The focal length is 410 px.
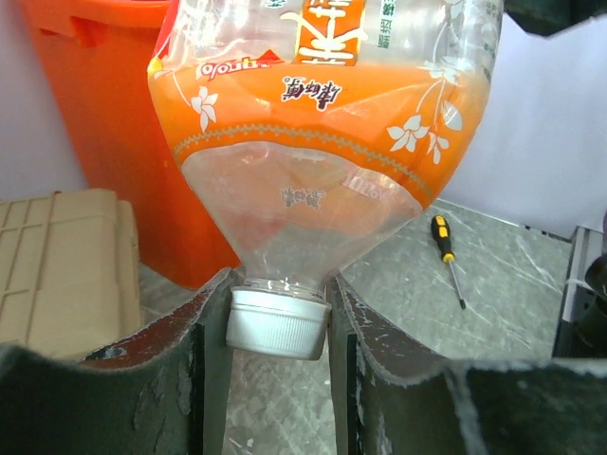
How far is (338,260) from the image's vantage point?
12.1cm

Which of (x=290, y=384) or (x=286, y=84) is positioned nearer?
(x=286, y=84)

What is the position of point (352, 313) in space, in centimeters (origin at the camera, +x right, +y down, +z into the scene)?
(1.2, 2.1, 10.0)

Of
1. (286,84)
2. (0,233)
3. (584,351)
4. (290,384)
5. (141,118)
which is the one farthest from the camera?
(584,351)

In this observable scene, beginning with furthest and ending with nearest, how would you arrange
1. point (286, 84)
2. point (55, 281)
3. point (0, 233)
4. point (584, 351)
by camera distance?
point (584, 351) → point (0, 233) → point (55, 281) → point (286, 84)

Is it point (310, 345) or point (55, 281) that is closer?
point (310, 345)

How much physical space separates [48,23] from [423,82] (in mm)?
477

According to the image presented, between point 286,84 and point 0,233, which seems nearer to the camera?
point 286,84

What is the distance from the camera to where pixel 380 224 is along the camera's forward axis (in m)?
0.12

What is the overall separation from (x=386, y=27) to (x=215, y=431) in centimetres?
11.8

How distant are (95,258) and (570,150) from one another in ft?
2.46

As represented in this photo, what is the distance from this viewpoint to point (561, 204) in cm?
75.9

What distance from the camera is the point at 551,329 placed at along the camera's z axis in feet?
1.86

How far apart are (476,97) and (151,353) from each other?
4.20 inches

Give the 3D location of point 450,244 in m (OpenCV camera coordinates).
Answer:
(0.245, 0.028, 0.683)

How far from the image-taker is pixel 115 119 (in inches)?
18.64

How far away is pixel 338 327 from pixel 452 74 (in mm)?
76

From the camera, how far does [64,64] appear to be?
1.557 feet

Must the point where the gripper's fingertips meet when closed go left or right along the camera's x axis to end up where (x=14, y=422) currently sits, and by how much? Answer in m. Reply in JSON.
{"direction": "left", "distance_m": 0.019}

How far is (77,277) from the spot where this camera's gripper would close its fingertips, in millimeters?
230

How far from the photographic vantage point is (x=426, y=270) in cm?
65.3

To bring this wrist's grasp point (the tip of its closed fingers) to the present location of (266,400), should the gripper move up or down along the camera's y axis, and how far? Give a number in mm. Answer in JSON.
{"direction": "down", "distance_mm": 179}

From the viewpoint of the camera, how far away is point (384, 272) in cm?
64.4

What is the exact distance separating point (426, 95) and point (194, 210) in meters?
0.44

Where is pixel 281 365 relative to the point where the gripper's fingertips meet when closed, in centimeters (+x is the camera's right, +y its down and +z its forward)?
(-2.0, 15.1, 35.3)

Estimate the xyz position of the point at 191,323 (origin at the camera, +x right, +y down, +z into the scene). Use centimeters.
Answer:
(-2.5, 2.2, 9.2)

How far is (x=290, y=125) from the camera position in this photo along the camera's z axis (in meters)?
0.11
